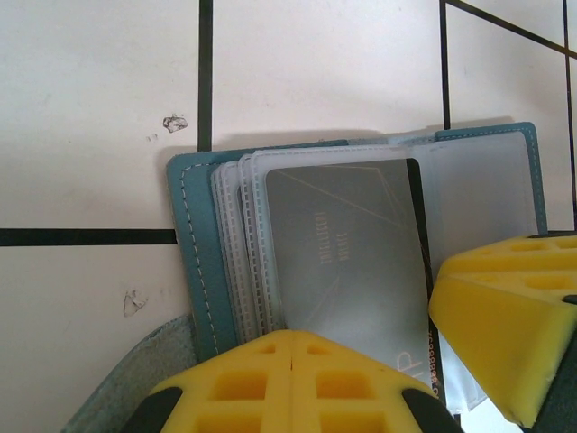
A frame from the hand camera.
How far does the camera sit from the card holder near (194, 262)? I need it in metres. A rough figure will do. 0.09 metres
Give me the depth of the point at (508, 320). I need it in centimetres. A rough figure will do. 9 centimetres
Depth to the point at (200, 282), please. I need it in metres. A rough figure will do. 0.09 metres
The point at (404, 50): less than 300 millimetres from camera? Yes
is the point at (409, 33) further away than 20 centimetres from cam No
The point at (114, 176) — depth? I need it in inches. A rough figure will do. 3 inches
